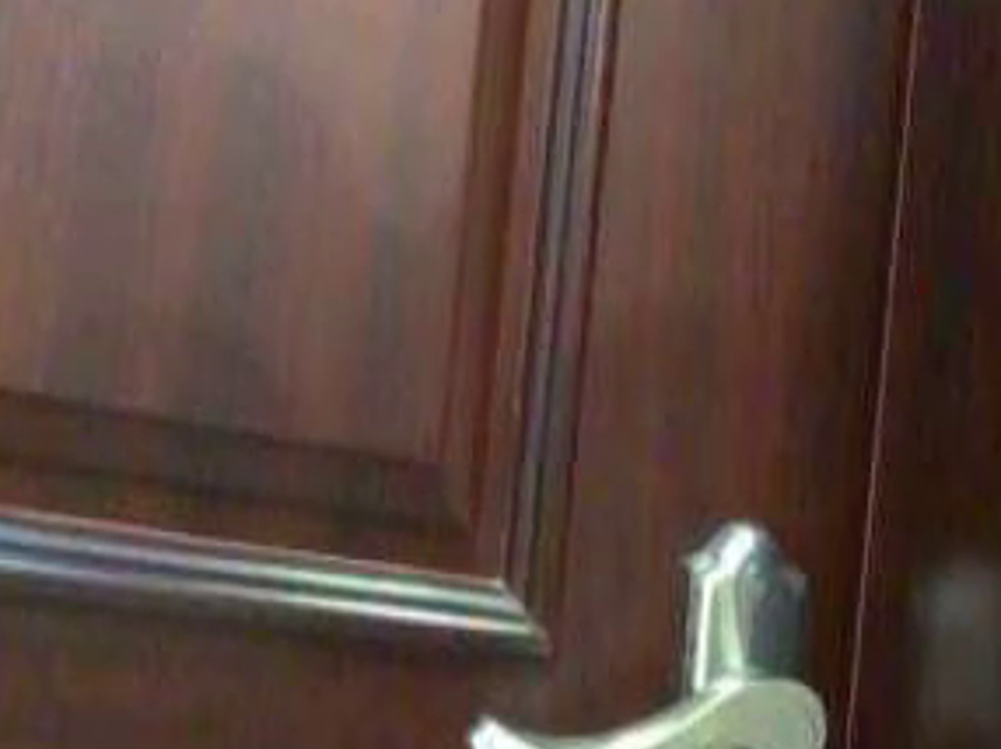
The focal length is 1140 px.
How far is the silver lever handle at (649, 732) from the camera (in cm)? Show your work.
Actual size: about 11.8 cm
Opposite edges: (470, 741), (823, 725)
Apparent size = sqrt((823 - 470)^2 + (741 - 725)^2) = 353 px
Distance = focal length * actual size / apparent size = 1140 * 11.8 / 353 = 38.1 cm
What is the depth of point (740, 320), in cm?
41.8
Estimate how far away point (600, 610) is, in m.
0.408
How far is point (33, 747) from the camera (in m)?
0.366
